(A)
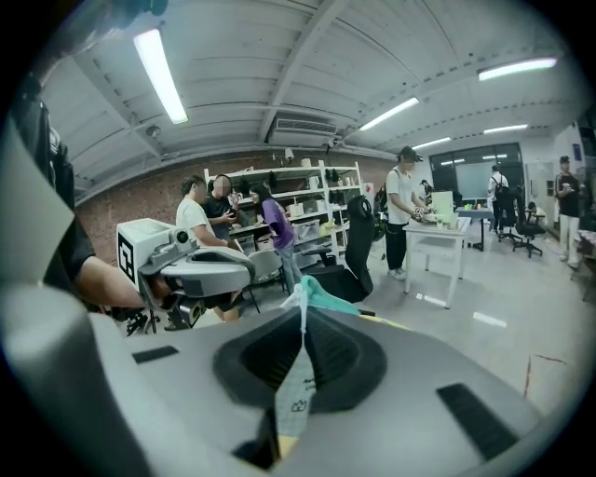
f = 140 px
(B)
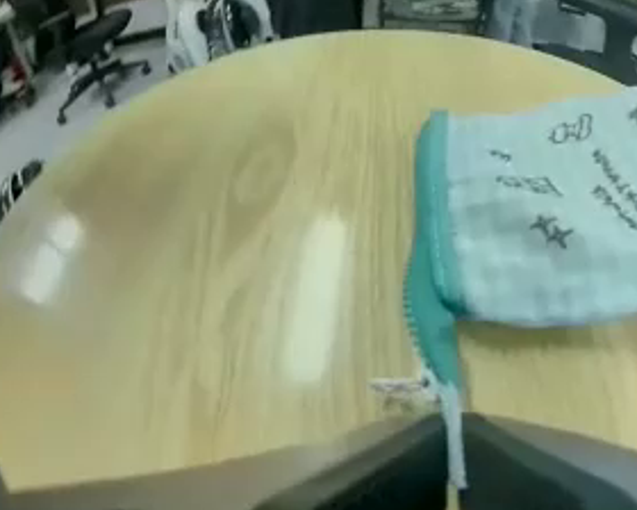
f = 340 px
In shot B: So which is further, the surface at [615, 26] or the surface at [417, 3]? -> The surface at [417, 3] is the more distant one.
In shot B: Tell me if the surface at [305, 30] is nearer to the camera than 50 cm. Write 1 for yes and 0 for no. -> 0
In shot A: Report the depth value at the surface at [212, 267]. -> 13.5 cm, roughly.
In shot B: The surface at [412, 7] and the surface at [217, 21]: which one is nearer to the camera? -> The surface at [412, 7], it seems.
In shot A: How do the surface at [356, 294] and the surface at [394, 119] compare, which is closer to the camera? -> The surface at [356, 294].
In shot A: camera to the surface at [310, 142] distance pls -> Somewhere near 284.9 cm.
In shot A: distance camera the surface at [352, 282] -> 119.2 cm, roughly.
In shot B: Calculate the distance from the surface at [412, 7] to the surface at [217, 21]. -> It's about 103.8 cm.
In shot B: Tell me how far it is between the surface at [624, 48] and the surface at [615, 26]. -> 5.5 cm or so.
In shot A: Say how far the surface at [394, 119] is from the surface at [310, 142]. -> Somewhere around 221.9 cm.
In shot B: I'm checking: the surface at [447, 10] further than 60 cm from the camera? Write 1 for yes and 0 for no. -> 1
